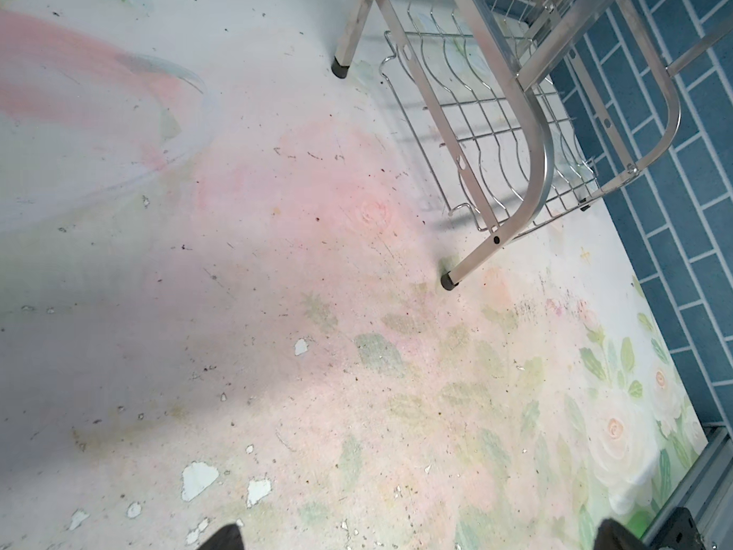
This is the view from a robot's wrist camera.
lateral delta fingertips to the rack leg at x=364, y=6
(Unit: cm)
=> Left: 4.5 cm
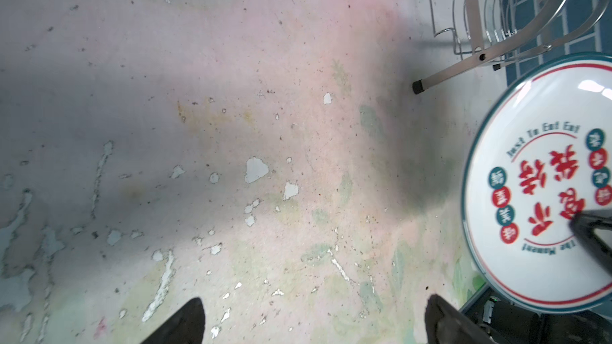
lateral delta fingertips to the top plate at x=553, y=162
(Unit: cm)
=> Right: 19.9 cm
